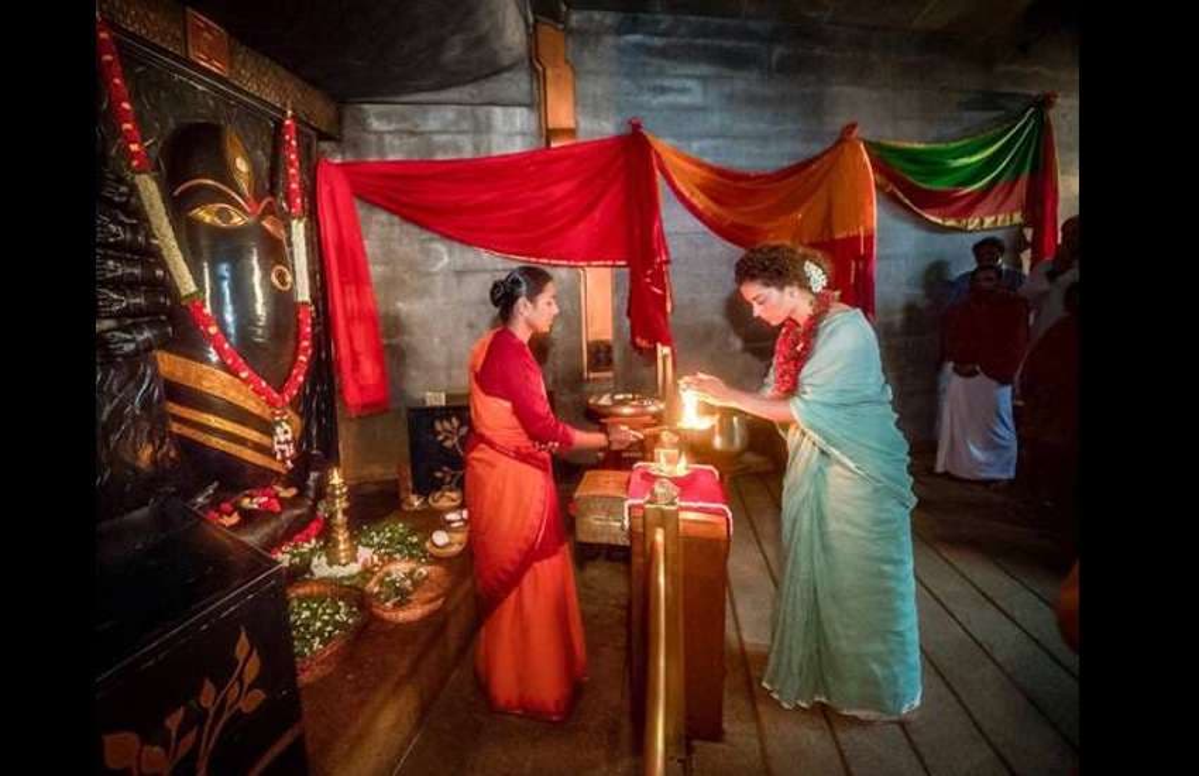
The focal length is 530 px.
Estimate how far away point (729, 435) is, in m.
3.01
